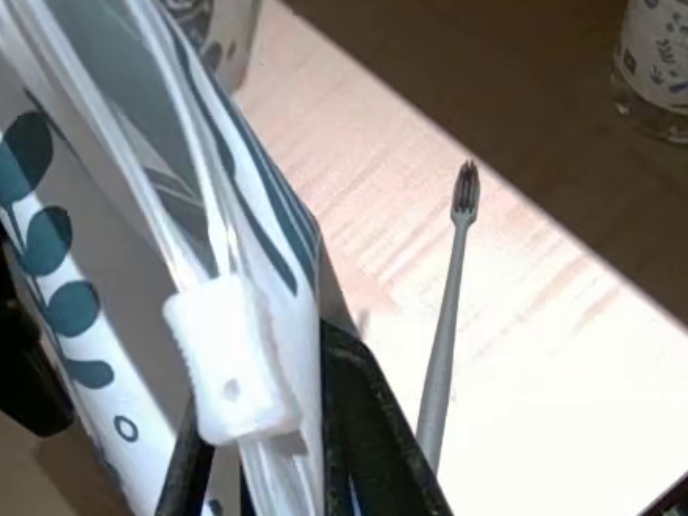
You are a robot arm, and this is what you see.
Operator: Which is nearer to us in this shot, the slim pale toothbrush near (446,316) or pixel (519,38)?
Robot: The slim pale toothbrush near (446,316).
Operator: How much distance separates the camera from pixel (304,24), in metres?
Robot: 0.531 metres.
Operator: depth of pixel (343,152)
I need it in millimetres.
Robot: 488 millimetres.
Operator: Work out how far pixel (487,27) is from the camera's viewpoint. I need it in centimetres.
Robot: 52.5 centimetres.
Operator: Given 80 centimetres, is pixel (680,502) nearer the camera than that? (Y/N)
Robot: Y.
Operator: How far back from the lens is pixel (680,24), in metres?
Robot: 0.425 metres.
